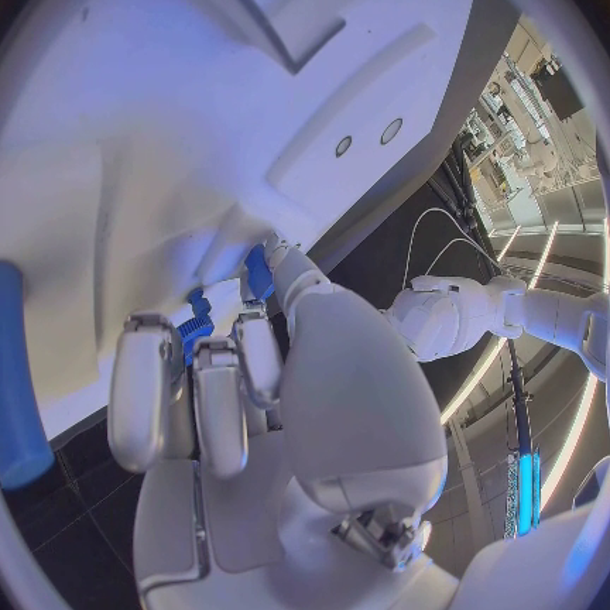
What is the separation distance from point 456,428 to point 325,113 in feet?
9.456

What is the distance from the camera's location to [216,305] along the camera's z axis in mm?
179

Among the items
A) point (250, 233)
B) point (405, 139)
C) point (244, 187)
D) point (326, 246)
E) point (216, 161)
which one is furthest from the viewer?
point (326, 246)

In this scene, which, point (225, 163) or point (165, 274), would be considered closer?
point (225, 163)

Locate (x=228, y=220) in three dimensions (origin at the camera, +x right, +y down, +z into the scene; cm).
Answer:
(-4.2, -3.7, 9.5)

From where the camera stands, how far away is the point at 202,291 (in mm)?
130

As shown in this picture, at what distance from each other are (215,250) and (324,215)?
0.106m

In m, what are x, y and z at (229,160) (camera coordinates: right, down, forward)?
(-0.031, -0.049, 0.068)

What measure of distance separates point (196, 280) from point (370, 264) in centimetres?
63.1

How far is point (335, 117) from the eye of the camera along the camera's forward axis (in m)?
0.075

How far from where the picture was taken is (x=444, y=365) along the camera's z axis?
3.153 ft

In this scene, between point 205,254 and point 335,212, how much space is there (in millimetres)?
135

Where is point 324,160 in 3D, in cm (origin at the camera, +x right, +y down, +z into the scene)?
(1.1, -6.7, 9.8)

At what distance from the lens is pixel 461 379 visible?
968 millimetres

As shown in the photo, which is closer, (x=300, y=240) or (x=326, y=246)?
(x=300, y=240)

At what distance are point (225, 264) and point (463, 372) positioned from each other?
1.434 metres

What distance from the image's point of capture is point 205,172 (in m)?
0.064

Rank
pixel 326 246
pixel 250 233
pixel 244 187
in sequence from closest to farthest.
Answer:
pixel 244 187, pixel 250 233, pixel 326 246

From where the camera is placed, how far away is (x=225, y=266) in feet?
0.387

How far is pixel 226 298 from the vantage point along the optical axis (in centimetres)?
18.5

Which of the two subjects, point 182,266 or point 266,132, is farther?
point 182,266

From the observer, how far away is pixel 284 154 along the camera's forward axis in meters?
0.086

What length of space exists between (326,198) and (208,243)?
9.5 centimetres
